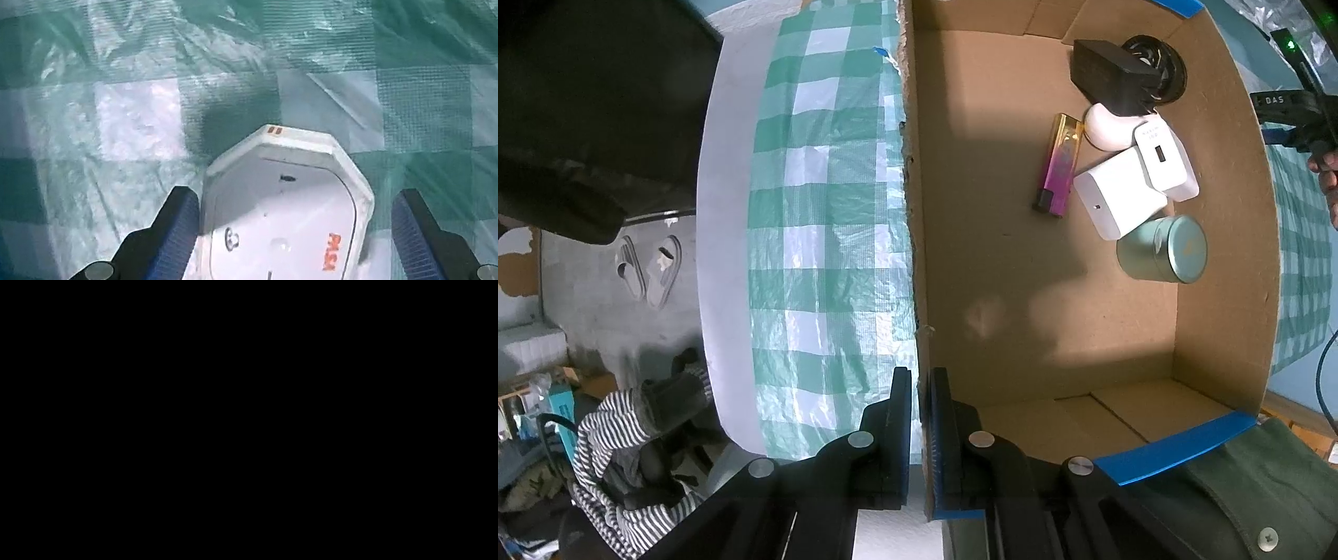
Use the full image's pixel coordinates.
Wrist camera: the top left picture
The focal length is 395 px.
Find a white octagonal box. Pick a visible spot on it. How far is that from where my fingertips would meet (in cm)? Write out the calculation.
Where the fingertips would meet: pixel (297, 206), depth: about 12.9 cm
White octagonal box: pixel (288, 227), depth: about 11.5 cm
Ahead = object depth - fingertip depth = 11.5 - 12.9 = -1.4 cm
Right of the fingertips: about -0.3 cm
Down from the fingertips: about 0.3 cm
Straight-line distance = sqrt(ahead^2 + right^2 + down^2) = sqrt((-1.4)^2 + (-0.3)^2 + 0.3^2) = 1.5 cm
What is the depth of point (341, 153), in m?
0.117
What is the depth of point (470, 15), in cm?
12.6
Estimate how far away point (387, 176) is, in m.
0.134
